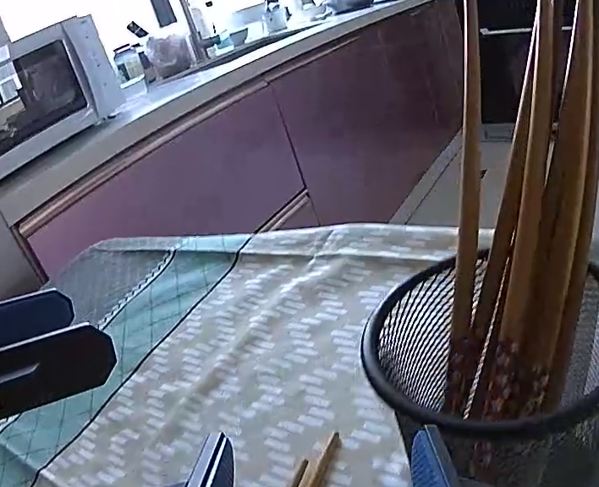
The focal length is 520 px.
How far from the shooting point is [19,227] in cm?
73.4

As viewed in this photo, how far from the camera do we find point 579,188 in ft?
0.49

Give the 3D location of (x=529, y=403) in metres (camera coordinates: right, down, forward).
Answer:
(0.077, 0.052, 0.155)

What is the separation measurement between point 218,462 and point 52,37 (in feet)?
3.48

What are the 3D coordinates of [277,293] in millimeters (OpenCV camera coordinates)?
(-16, 37, 384)

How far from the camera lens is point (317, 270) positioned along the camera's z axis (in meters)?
0.39

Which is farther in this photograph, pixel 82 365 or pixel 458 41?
pixel 458 41

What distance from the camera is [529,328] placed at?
15.8 cm

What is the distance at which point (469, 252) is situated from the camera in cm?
17.8

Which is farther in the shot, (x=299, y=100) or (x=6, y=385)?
(x=299, y=100)

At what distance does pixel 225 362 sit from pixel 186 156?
0.76m

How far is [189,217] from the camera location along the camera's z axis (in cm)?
102.8

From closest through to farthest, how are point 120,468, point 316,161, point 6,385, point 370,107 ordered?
point 6,385 → point 120,468 → point 316,161 → point 370,107

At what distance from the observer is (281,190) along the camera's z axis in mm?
1277

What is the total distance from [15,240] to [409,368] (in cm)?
64.0

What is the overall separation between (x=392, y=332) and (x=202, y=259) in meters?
0.32

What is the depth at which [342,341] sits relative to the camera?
31.5cm

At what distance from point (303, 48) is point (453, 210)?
0.89 meters

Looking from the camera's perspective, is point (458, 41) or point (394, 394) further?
point (458, 41)

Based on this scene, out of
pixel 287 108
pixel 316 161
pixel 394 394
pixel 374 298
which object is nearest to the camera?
pixel 394 394

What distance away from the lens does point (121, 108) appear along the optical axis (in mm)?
1179

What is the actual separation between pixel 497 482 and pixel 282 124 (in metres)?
1.21

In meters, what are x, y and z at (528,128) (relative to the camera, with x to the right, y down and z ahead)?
(0.078, -0.042, 0.166)
